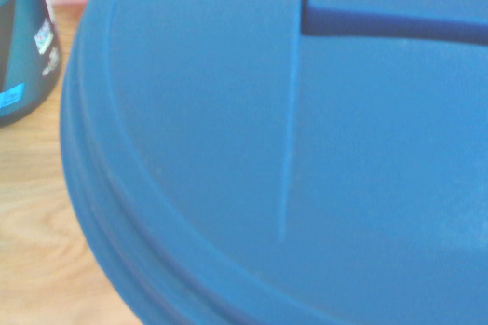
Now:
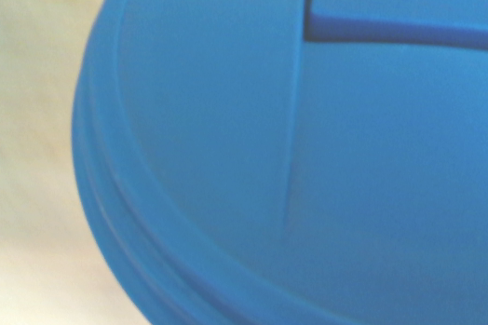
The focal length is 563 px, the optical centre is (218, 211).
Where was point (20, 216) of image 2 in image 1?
out of view
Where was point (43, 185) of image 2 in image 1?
out of view
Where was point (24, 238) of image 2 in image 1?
out of view
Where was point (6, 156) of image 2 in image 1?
out of view
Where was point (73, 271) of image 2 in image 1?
out of view
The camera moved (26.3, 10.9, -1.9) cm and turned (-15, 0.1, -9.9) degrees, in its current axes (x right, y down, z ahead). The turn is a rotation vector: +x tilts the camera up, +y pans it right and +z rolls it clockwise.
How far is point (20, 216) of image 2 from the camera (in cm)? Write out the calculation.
In image 1: out of view, so can't triangulate
Depth ~ 35.2 cm
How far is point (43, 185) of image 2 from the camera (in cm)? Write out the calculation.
In image 1: out of view, so can't triangulate
Depth ~ 36.0 cm
